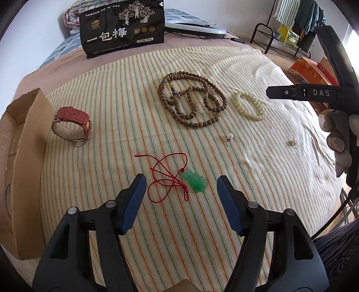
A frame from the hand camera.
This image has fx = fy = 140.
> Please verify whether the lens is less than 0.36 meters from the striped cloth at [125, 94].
yes
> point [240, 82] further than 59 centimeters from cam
no
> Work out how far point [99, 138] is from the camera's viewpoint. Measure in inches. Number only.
6.3
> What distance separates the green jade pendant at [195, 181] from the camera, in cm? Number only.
14.6
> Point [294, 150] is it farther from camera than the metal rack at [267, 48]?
no
